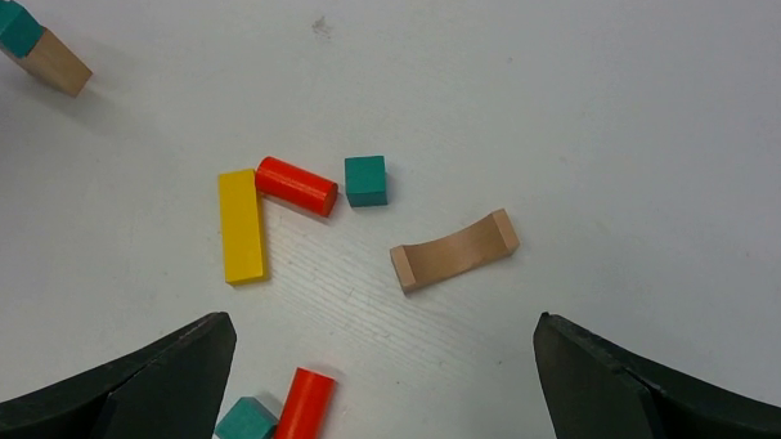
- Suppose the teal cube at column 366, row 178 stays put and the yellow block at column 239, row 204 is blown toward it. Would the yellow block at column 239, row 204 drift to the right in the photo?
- yes
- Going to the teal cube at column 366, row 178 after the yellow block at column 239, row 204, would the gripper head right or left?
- right
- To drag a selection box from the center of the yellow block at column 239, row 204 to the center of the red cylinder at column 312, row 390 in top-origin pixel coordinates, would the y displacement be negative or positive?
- positive
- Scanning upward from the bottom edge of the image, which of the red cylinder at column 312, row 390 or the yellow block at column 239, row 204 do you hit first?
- the red cylinder
